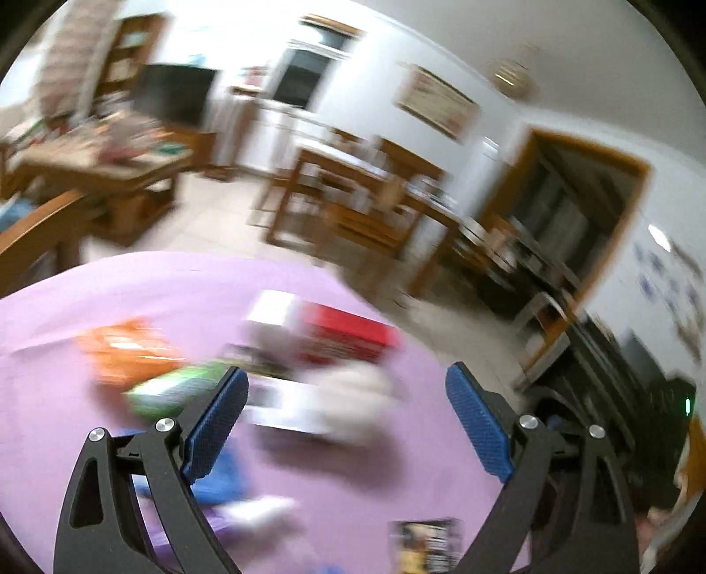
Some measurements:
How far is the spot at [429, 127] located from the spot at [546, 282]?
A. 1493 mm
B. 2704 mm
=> B
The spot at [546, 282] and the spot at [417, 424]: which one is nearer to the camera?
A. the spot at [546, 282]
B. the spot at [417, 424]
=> B
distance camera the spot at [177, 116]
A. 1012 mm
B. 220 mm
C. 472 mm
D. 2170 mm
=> D
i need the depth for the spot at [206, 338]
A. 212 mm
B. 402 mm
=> A
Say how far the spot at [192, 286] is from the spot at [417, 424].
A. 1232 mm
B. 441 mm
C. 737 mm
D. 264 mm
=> D
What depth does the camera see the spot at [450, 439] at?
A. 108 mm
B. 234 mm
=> B
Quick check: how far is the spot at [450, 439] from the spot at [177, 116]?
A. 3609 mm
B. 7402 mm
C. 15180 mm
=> A
